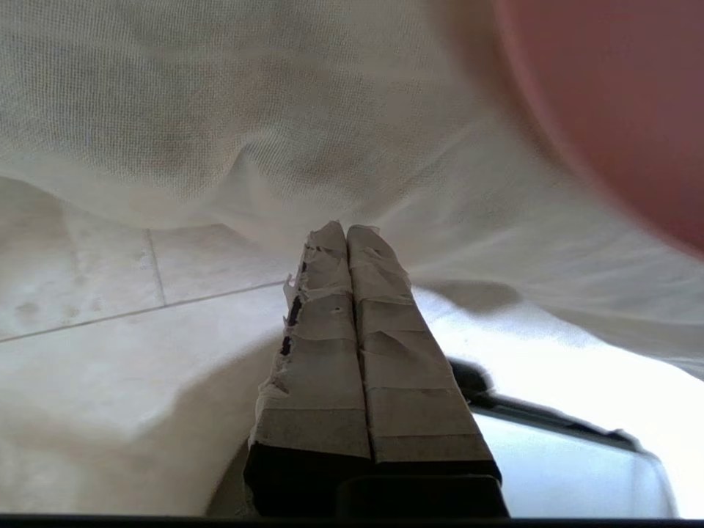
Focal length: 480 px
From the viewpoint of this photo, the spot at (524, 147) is 15.0 cm away.
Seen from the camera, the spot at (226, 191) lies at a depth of 15.2 cm.
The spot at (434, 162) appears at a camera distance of 15.0 cm.
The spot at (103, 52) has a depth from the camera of 11.9 cm.
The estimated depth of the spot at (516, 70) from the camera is 13.2 cm.
